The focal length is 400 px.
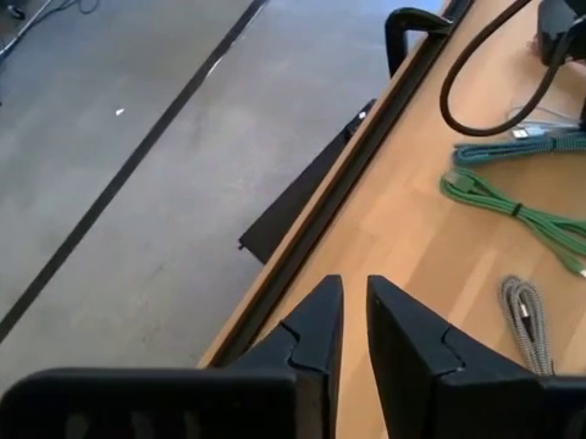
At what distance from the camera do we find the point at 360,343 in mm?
368

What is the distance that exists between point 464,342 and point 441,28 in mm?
485

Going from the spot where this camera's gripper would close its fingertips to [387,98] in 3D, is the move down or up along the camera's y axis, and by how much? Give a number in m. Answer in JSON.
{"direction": "up", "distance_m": 0.162}

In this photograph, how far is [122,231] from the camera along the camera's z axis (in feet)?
5.307

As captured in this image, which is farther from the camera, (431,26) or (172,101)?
(172,101)

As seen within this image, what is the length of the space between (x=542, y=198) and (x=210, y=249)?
1221 mm

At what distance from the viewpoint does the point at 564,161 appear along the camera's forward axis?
378 millimetres

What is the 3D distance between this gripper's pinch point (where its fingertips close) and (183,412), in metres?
0.077

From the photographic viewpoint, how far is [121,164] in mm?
1773

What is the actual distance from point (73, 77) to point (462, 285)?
7.688ft

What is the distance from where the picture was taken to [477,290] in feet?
1.166

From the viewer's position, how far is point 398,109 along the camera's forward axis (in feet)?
1.484

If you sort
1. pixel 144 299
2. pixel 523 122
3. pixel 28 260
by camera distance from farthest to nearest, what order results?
pixel 28 260 > pixel 144 299 > pixel 523 122

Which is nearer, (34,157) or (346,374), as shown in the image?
(346,374)

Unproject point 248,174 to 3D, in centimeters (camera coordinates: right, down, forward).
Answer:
(-16.9, -17.1, 154.1)

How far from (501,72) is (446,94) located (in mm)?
78

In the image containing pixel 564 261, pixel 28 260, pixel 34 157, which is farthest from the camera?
pixel 34 157

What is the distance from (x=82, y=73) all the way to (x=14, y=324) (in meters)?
1.290

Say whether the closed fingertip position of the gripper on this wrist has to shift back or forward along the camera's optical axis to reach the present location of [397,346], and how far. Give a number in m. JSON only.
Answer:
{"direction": "back", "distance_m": 0.035}

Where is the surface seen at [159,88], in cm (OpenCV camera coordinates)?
(-62.7, -61.8, 189.8)

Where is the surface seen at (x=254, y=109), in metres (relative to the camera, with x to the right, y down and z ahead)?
(-0.158, -0.462, 1.668)

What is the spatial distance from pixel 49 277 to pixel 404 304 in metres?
1.859

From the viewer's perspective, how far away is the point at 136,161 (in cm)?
174.9

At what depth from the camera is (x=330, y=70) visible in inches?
64.34

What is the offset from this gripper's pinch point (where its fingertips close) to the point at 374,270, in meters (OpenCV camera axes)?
(0.065, 0.031, 0.284)

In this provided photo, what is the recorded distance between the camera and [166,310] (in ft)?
4.633

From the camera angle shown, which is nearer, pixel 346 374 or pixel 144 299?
pixel 346 374
